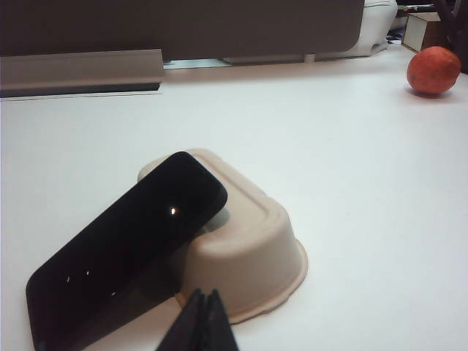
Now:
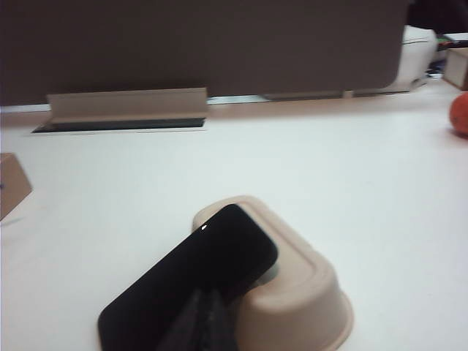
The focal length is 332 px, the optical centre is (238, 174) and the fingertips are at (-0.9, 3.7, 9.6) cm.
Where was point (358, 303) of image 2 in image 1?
[313, 249]
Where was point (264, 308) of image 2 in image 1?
[211, 254]
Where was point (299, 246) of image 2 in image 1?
[252, 193]
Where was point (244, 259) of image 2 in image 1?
[190, 204]
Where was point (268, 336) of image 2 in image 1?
[215, 283]
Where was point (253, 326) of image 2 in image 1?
[199, 274]
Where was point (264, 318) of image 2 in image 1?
[211, 265]
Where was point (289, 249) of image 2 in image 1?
[241, 197]
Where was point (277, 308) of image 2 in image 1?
[224, 253]
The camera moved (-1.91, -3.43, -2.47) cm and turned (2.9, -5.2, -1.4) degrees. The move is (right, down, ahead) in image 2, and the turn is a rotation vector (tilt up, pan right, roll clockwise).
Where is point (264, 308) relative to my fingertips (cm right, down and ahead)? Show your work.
Match in image 1: (211, 254)
Lens distortion: small
Without the rotation = (211, 254) rotated by (-2.9, 5.2, 1.4) degrees = (239, 271)
Disparity in y = 271 - 308 = -37 px
Pixels from centre = 271 - 174 = 97 px
Depth = (focal length × move down - pixels from centre × move ahead) / disparity = (332 × (-3.43) - 97 × (-2.47)) / (-37) = (-1138.76 - (-239.59)) / (-37) = -899.17 / (-37) = 24.3 cm
Right of the camera = (x - centre x) × depth / focal length = (264 - 238) × 24.3 / 332 = 1.9 cm
Down from the camera = (y - centre y) × depth / focal length = (308 - 174) × 24.3 / 332 = 9.8 cm
Offset = (right, down, depth) - fingertips = (1.9, 9.8, 24.3) - (-0.9, 3.7, 9.6) = (2.8, 6.1, 14.7) cm
Between the fingers? no
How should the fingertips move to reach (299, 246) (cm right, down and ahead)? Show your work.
Match in image 1: (252, 193)
Lens distortion: small
Without the rotation = (252, 193) rotated by (-2.9, 5.2, 1.4) degrees = (282, 211)
Disparity in y = 211 - 246 = -35 px
Pixels from centre = 211 - 174 = 37 px
Depth = (focal length × move down - pixels from centre × move ahead) / disparity = (332 × (-3.43) - 37 × (-2.47)) / (-35) = (-1138.76 - (-91.39)) / (-35) = -1047.37 / (-35) = 29.9 cm
Right of the camera = (x - centre x) × depth / focal length = (299 - 238) × 29.9 / 332 = 5.5 cm
Down from the camera = (y - centre y) × depth / focal length = (246 - 174) × 29.9 / 332 = 6.5 cm
Offset = (right, down, depth) - fingertips = (5.5, 6.5, 29.9) - (-0.9, 3.7, 9.6) = (6.4, 2.8, 20.3) cm
Between the fingers? no
